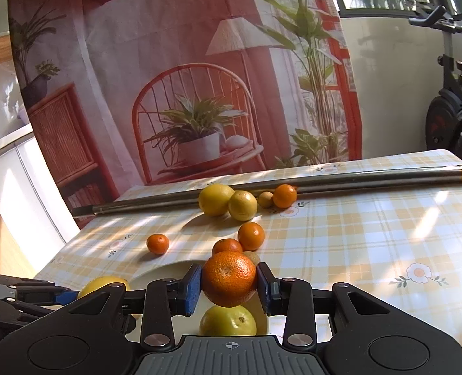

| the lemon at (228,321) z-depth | 16.3 cm. |
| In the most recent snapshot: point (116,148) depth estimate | 70.2 cm. |
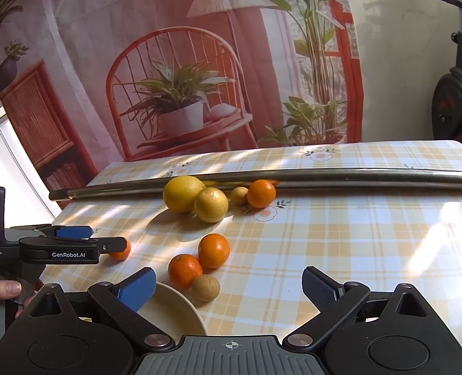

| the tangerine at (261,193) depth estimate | 30.7 cm. |
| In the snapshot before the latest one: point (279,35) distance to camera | 72.0 cm. |
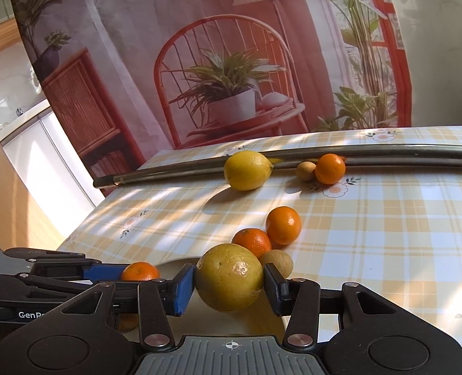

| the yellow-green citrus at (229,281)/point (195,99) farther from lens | Point (195,99). |
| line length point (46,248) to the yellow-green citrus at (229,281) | 122.1 cm. |
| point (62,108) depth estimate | 58.5 cm. |
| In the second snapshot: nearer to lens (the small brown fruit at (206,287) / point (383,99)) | The small brown fruit at (206,287). |
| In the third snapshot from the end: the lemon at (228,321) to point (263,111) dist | 75.1 cm. |
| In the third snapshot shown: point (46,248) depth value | 90.2 cm. |
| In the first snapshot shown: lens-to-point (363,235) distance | 26.3 cm. |
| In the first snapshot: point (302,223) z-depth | 32.6 cm. |
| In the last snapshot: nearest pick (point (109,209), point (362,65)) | Point (109,209). |
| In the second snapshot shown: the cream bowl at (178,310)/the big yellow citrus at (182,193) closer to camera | The cream bowl. |
